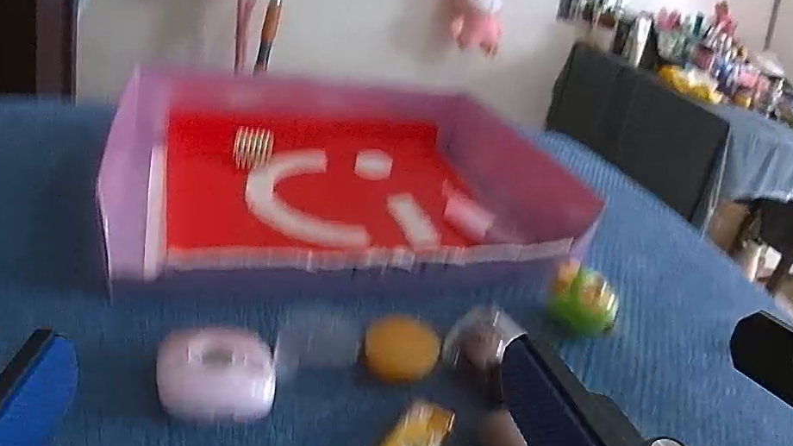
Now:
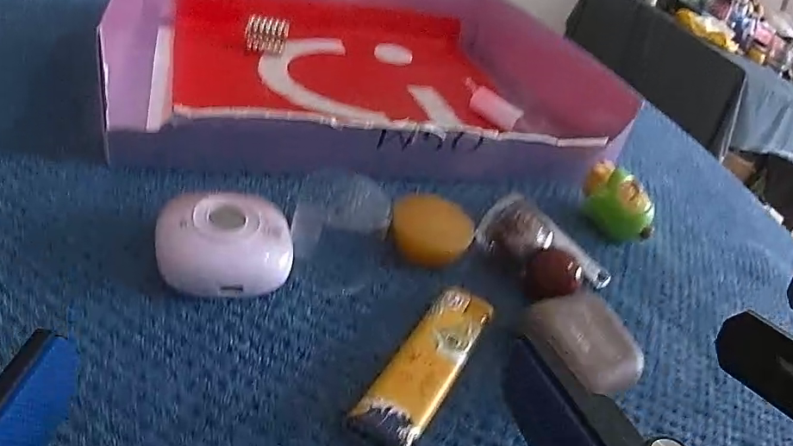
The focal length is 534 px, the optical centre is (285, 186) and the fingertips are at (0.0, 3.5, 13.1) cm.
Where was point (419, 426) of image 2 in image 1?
out of view
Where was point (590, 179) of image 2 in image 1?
[554, 283]
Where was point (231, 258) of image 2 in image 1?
[222, 389]
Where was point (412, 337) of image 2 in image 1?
out of view
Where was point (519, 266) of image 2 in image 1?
[482, 377]
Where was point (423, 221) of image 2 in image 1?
[392, 344]
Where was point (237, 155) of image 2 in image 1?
[226, 289]
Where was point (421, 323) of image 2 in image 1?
[390, 435]
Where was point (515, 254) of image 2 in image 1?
[478, 367]
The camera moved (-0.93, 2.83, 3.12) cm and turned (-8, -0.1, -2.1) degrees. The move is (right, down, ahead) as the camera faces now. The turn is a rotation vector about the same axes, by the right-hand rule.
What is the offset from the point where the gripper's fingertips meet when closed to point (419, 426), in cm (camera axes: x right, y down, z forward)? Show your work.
Match in image 1: out of view, so can't triangulate
Depth by eye ≈ 15.0 cm
Right of the camera ≈ 4.2 cm
Down from the camera ≈ 7.5 cm
Offset = (right, down, depth) - fingertips = (4.2, 7.5, 15.0) - (0.0, 3.5, 13.1) = (4.2, 4.0, 1.9) cm
Is that point where the fingertips would close? no
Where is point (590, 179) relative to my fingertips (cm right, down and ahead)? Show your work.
Match in image 1: (554, 283)
Lens distortion: too large to triangulate
Depth by eye ≈ 27.3 cm
Right of the camera ≈ 17.7 cm
Down from the camera ≈ -0.4 cm
Offset = (right, down, depth) - fingertips = (17.7, -0.4, 27.3) - (0.0, 3.5, 13.1) = (17.7, -3.9, 14.2) cm
Is that point where the fingertips would close? no
